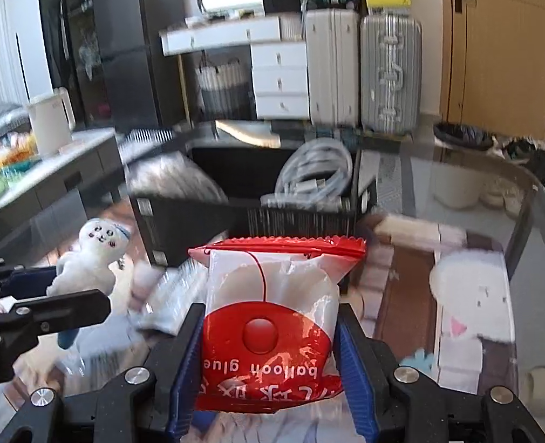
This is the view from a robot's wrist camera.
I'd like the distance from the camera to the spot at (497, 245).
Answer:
281 mm
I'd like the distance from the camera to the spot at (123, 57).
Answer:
2075 mm
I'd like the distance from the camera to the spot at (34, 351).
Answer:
202 mm
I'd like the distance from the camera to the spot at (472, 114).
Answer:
2008 mm
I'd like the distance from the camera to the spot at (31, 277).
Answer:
166 mm
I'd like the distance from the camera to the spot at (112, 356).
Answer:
203 mm
